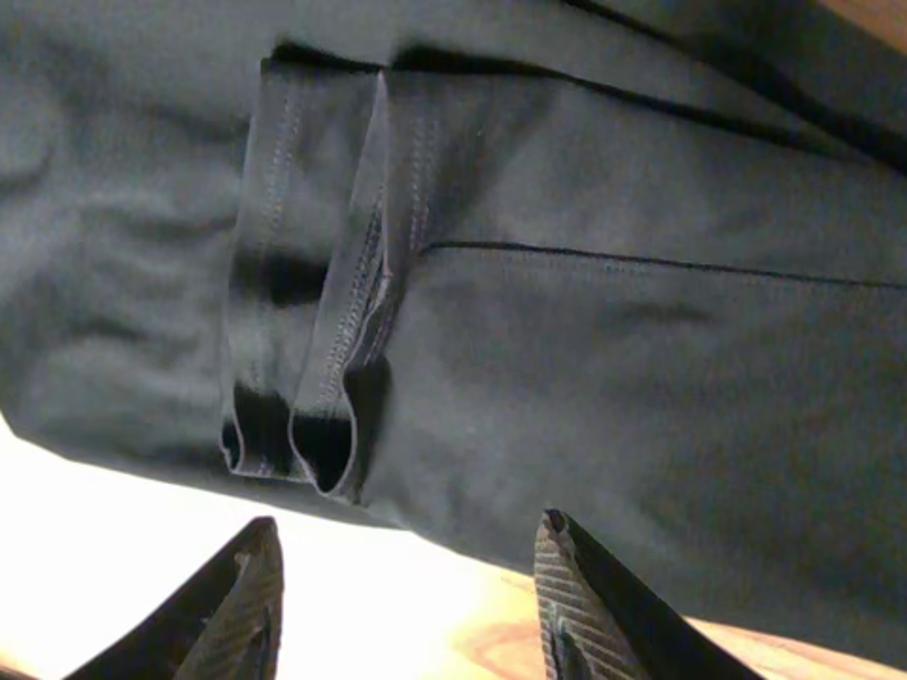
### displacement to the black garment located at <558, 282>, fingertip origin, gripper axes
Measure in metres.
Right: 0.04m; up: 0.01m; forward: 0.10m.

